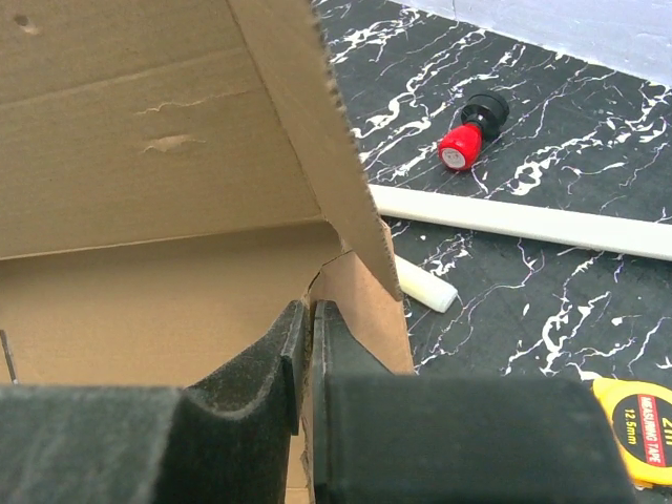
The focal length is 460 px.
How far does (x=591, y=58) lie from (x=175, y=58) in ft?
1.669

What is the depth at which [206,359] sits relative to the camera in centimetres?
21.6

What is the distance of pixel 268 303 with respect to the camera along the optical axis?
0.205 m

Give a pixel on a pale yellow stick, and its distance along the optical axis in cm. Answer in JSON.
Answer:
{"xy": [423, 286], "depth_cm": 35.0}

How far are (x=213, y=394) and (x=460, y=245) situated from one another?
33.2cm

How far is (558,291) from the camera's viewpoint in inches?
13.32

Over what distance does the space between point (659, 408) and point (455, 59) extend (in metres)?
0.425

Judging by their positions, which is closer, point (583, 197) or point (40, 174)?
point (40, 174)

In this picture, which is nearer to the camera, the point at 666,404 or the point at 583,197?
the point at 666,404

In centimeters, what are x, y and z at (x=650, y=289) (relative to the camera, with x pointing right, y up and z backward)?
(22.6, -2.7, -32.5)

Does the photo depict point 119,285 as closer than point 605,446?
No

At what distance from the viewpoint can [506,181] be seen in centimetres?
41.2

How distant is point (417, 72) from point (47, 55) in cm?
47.9

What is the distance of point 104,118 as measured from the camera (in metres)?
0.133

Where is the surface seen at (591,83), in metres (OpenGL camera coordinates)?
(0.262, 0.173, -0.466)

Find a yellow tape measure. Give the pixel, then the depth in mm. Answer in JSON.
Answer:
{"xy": [652, 418], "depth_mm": 258}

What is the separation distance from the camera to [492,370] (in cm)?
31.4

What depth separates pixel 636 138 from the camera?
1.348ft

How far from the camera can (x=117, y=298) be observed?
0.732ft
